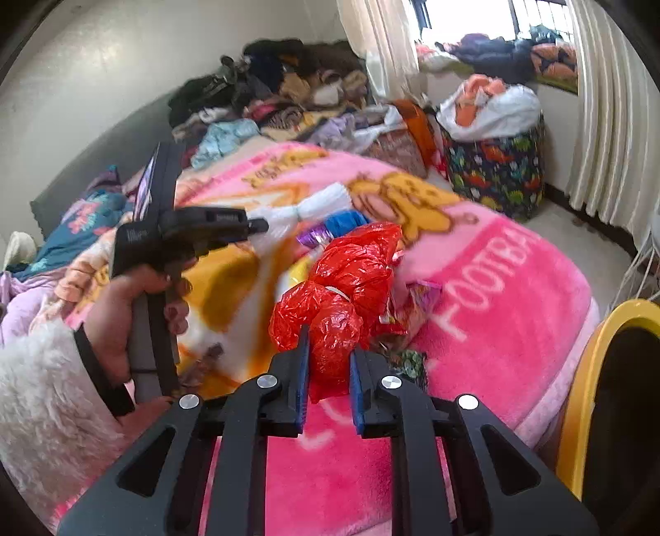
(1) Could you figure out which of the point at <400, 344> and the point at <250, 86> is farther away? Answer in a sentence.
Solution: Of the point at <400, 344> and the point at <250, 86>, the camera is farther from the point at <250, 86>.
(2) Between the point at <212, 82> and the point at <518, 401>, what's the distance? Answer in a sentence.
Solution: The direct distance between the point at <212, 82> and the point at <518, 401> works out to 1985 mm.
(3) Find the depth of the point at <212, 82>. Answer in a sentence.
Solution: The depth of the point at <212, 82> is 1227 mm.
